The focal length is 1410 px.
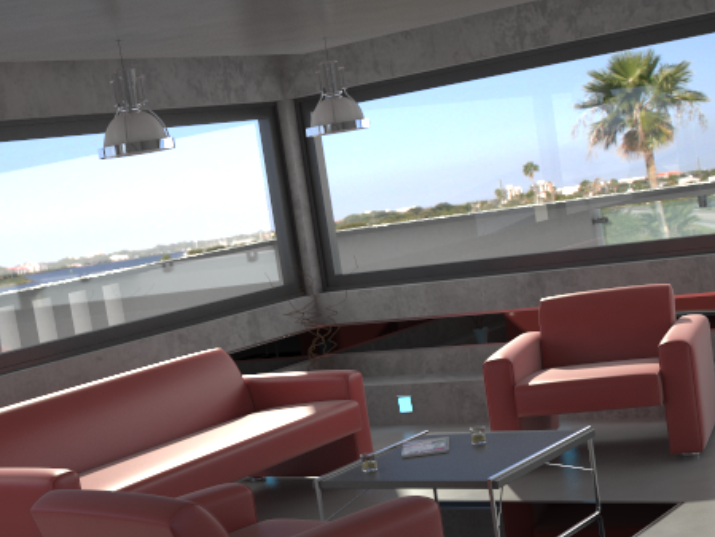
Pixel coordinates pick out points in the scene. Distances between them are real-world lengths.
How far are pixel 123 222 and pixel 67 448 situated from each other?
7.77ft

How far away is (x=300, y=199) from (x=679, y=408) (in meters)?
4.03

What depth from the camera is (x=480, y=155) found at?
1016 cm

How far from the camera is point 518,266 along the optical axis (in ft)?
33.0

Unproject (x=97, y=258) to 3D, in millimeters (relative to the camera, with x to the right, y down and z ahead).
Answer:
(-1699, -62, 9211)

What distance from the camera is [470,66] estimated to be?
1003 cm

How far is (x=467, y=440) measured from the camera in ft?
23.0

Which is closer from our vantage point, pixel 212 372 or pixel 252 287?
pixel 212 372

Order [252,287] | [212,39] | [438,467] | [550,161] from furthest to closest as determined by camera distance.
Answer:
[252,287]
[550,161]
[212,39]
[438,467]

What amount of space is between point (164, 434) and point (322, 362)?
298 cm

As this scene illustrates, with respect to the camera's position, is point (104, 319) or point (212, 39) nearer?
point (212, 39)

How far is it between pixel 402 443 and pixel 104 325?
9.24 feet

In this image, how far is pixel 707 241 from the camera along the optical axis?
9.27m

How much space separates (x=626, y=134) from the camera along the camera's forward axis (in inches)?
376

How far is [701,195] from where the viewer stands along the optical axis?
30.6 ft

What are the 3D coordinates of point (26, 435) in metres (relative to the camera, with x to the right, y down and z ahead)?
(-1.73, 0.87, 7.27)

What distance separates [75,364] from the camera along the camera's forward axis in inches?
344

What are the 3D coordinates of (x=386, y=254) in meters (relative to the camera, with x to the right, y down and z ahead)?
(0.21, -0.10, 10.71)

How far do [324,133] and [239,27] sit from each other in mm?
1209

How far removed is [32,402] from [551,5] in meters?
4.38

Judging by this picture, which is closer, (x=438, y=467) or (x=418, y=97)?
(x=438, y=467)

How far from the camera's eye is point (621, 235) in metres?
9.65

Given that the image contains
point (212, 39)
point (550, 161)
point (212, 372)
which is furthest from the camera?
point (550, 161)
